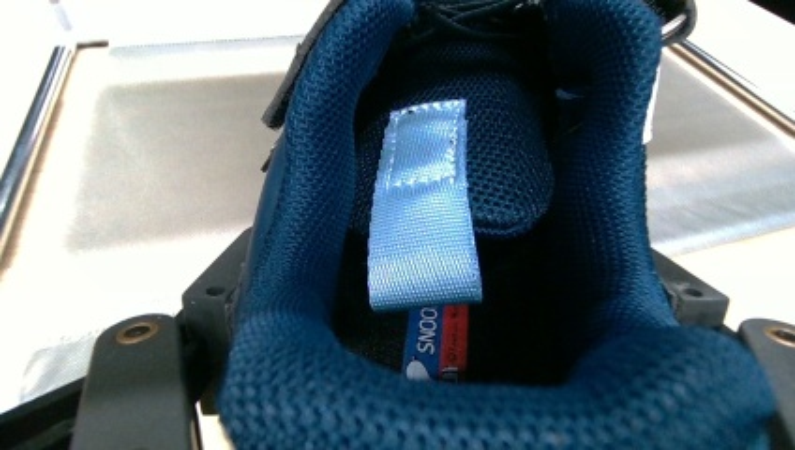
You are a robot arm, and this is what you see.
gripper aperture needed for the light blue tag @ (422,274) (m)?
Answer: The light blue tag @ (422,274): about 0.017 m.
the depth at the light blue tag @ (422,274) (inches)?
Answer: About 2.7 in.
